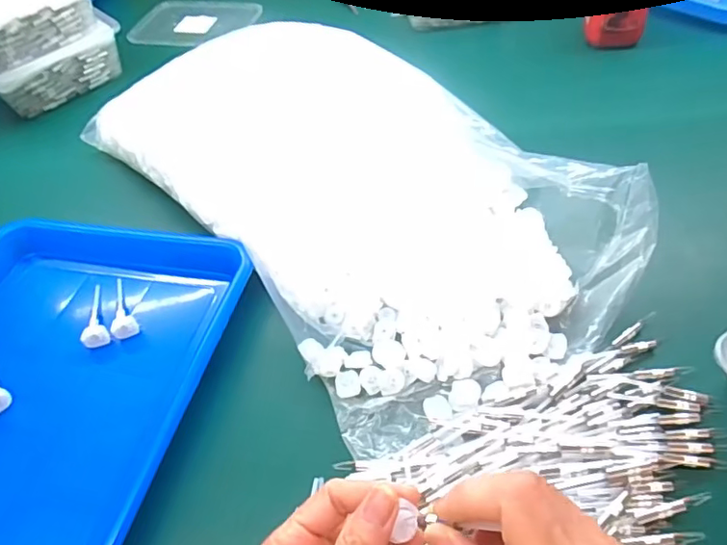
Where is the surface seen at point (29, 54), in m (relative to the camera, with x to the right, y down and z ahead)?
(-0.376, -0.246, 0.651)

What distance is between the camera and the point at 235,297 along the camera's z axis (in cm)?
43.5

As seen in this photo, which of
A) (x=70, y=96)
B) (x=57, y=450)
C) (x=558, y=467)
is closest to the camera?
(x=558, y=467)

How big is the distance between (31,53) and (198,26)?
23.9 cm

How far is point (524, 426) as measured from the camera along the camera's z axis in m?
0.35

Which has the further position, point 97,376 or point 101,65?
point 101,65

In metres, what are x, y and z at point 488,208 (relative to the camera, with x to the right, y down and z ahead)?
(0.110, -0.056, 0.487)

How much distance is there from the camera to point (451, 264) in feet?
1.50

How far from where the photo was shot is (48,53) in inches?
26.18

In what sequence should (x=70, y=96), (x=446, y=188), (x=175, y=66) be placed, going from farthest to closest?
(x=70, y=96), (x=175, y=66), (x=446, y=188)

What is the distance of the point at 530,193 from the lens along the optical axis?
48.7 cm

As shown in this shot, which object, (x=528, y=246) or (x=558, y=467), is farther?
(x=528, y=246)

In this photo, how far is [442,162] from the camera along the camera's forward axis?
1.697 feet

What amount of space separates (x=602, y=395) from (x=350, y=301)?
0.623ft

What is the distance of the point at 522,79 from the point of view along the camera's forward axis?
2.247 feet

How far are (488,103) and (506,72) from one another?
0.05 m

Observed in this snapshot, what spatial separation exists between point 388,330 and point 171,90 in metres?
0.33

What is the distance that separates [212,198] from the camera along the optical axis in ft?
1.61

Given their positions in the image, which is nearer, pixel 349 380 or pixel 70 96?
pixel 349 380

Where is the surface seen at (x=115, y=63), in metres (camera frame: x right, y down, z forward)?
(-0.314, -0.266, 0.726)

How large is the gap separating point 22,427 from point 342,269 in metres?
0.26

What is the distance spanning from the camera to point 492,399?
1.206 feet

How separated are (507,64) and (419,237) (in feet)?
1.13
